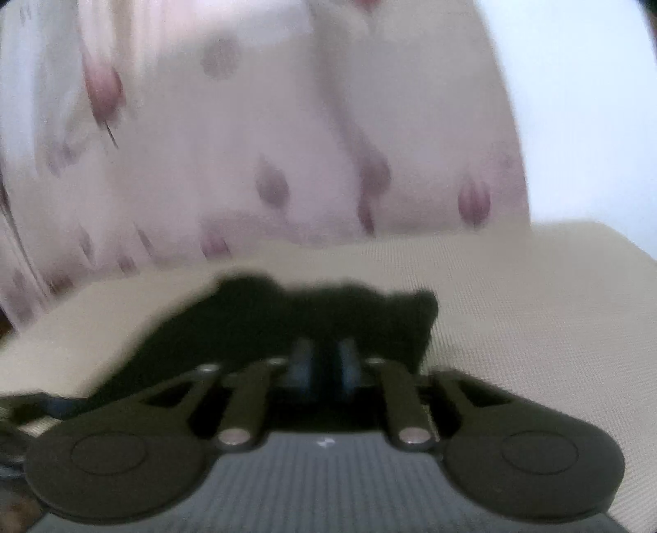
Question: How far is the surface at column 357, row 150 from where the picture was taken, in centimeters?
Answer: 39.0 cm

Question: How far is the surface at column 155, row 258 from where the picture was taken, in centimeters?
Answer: 55.2 cm

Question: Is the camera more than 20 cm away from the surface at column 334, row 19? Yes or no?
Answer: Yes

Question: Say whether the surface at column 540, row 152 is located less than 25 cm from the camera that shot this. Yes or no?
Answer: No

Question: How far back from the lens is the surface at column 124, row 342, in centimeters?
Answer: 33.4 cm

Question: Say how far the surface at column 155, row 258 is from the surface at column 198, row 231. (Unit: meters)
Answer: 0.131 m

